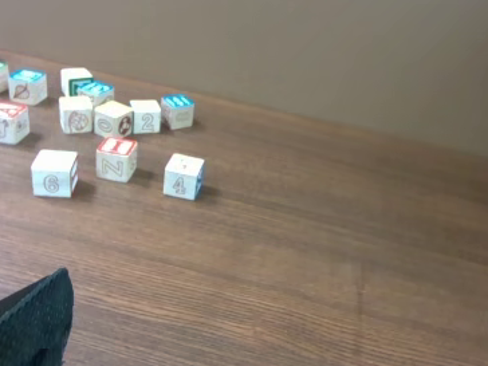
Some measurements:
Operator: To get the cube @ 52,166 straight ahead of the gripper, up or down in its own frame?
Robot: Down.
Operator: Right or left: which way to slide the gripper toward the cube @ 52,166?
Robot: Left.
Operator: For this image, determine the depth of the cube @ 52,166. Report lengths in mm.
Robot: 363 mm.
